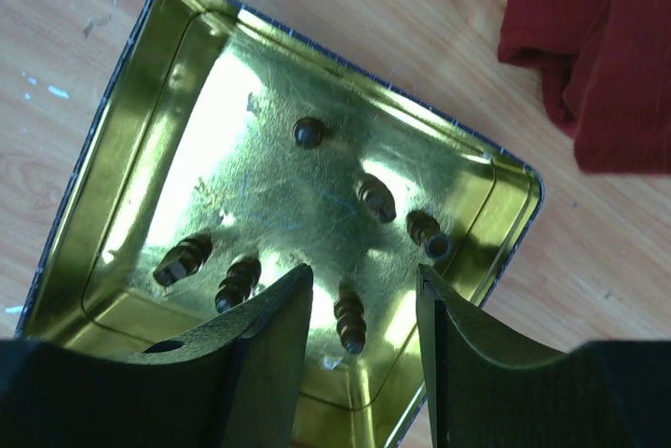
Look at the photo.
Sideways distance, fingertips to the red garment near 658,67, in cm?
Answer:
Estimate: 6.0 centimetres to the right.
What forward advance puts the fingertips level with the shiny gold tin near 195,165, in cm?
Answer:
6.6 centimetres in the pointing direction.
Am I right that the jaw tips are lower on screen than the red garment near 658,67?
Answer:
Yes.
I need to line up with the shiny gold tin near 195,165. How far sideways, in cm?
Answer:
Probably 8.5 centimetres to the left.
